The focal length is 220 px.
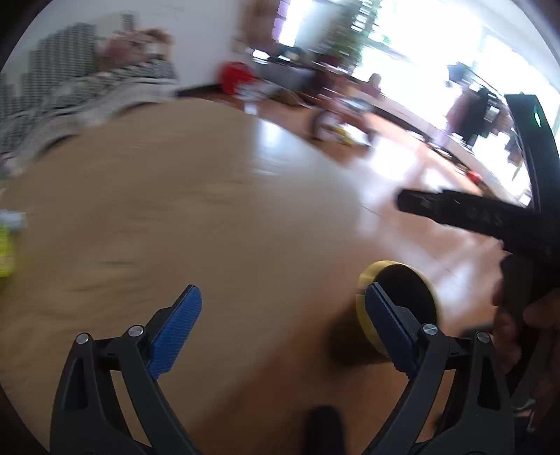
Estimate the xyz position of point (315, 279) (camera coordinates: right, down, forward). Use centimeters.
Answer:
(3.1, 4.5, 18.3)

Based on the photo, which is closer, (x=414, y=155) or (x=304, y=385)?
(x=304, y=385)

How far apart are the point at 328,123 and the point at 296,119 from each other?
417 mm

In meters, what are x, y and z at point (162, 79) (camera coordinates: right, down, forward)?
(-0.554, -0.693, 0.716)

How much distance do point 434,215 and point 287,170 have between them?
20.0 centimetres

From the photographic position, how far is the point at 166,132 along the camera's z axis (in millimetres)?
303

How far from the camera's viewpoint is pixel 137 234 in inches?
6.83

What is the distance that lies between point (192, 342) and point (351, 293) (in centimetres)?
64.7

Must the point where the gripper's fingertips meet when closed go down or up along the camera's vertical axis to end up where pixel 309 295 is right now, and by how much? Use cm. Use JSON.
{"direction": "down", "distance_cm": 2.2}

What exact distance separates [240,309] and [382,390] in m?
0.64

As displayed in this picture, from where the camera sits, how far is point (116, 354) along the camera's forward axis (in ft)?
0.16

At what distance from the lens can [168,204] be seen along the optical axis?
20.5 cm

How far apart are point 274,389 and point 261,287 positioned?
46.8 centimetres

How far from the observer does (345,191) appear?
27.8 cm

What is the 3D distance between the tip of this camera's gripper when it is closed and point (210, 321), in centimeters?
6.3

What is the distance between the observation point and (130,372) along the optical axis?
0.04 metres

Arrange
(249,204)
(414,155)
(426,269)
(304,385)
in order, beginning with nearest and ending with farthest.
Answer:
(249,204) < (304,385) < (426,269) < (414,155)

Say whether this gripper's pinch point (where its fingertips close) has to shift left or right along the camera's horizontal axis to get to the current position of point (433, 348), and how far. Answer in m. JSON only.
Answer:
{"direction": "right", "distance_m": 0.054}

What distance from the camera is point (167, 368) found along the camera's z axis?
61 mm

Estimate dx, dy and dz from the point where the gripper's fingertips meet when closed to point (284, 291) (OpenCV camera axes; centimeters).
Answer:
(0.4, 1.8, 4.0)

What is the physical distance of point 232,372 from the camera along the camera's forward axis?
4.77 inches

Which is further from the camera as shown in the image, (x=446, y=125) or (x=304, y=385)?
(x=446, y=125)

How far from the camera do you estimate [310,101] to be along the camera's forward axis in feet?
6.31

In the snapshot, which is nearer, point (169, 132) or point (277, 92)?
point (169, 132)

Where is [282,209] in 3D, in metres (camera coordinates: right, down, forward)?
(0.003, -0.019, 0.231)

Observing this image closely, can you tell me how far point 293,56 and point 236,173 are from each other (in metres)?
2.58

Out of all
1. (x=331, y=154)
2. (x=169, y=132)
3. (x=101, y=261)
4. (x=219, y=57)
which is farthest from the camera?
(x=219, y=57)
